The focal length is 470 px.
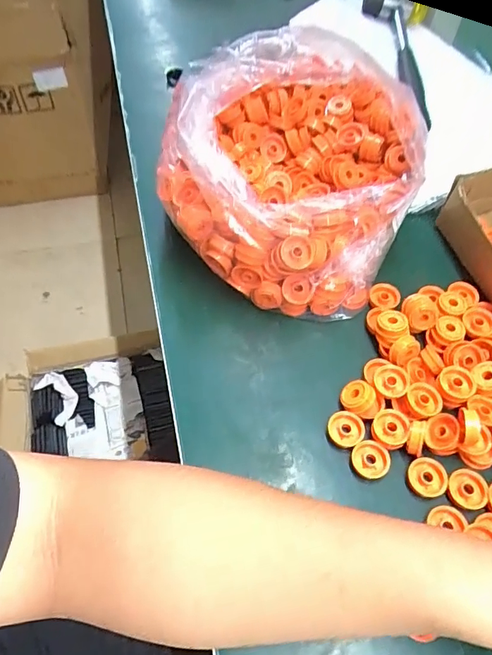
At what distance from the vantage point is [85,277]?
1.335 m

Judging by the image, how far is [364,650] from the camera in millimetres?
271

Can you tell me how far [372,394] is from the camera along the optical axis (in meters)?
0.337

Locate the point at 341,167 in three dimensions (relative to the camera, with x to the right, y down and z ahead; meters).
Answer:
(0.085, -0.142, 0.415)

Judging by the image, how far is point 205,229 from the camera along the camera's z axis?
14.63 inches

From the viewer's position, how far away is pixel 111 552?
0.783 feet

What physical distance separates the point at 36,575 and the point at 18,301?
1285 mm

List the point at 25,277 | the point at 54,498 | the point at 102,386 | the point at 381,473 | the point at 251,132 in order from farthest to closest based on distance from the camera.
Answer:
the point at 25,277, the point at 102,386, the point at 251,132, the point at 381,473, the point at 54,498

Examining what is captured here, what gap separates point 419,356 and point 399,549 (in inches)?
6.80

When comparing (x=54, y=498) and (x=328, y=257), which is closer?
(x=54, y=498)

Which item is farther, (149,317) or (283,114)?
(149,317)

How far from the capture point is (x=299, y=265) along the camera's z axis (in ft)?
1.161

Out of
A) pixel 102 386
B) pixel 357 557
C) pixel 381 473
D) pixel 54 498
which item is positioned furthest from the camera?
pixel 102 386

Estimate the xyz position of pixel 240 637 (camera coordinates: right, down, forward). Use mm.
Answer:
(-3, 161, 242)

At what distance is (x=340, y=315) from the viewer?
0.392 metres

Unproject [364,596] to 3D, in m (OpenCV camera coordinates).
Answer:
(0.056, 0.126, 0.220)

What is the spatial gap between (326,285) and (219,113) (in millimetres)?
191

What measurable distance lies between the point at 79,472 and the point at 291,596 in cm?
13.6

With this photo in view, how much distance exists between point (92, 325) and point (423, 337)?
3.696 feet

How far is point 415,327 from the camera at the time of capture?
1.229 feet

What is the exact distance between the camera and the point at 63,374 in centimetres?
103.5

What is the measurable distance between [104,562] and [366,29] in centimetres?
68.8

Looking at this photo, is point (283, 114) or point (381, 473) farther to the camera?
point (283, 114)
